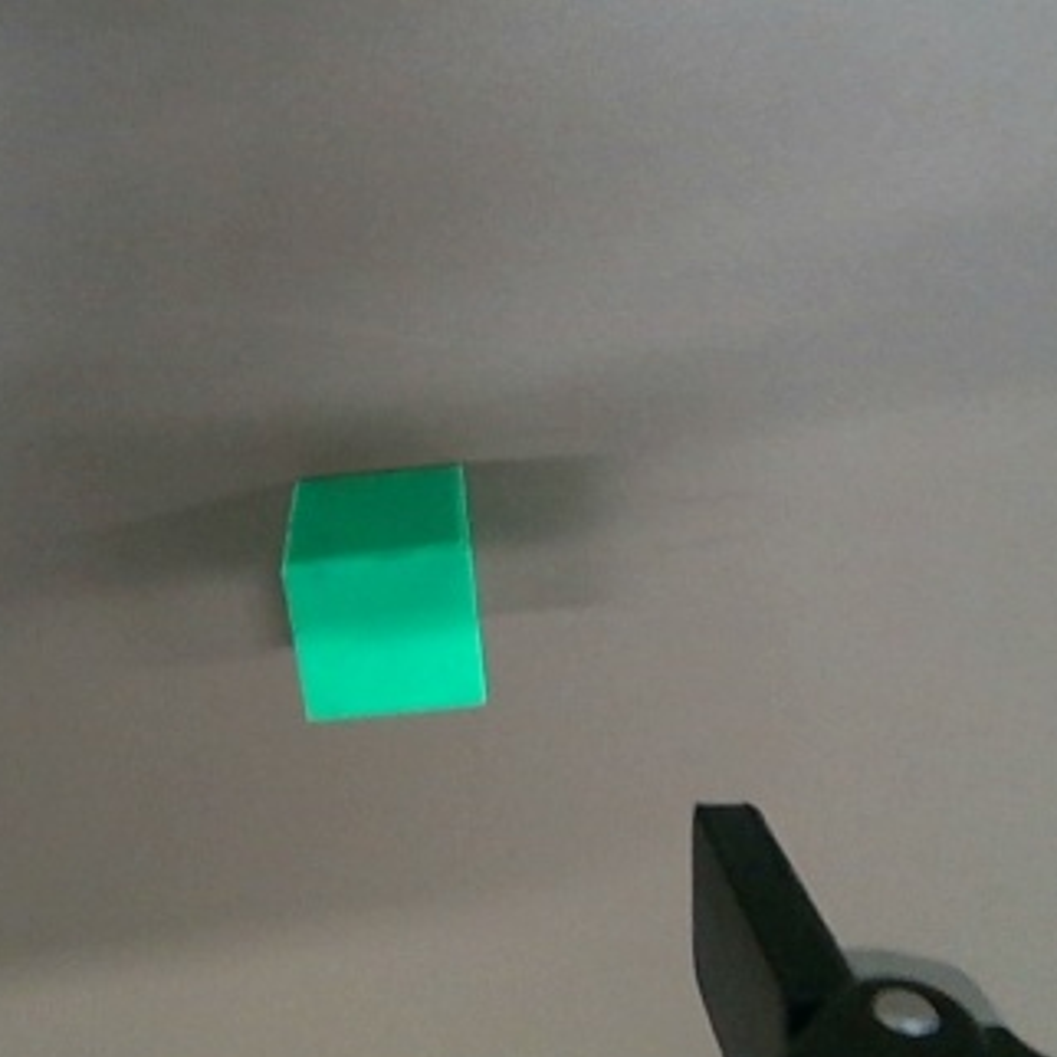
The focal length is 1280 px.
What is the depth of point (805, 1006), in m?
0.112
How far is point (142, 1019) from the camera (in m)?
0.324
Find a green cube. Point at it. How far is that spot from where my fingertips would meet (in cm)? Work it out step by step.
Where the fingertips would meet: at (321, 832), depth ≈ 16.4 cm
Green cube: at (382, 592), depth ≈ 23.7 cm
Ahead = object depth - fingertip depth = 23.7 - 16.4 = 7.3 cm
Right of the fingertips ≈ 0.7 cm
Down from the fingertips ≈ -1.8 cm
Distance = √(ahead² + right² + down²) = √(7.3² + 0.7² + (-1.8)²) = 7.6 cm
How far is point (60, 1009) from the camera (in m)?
0.323
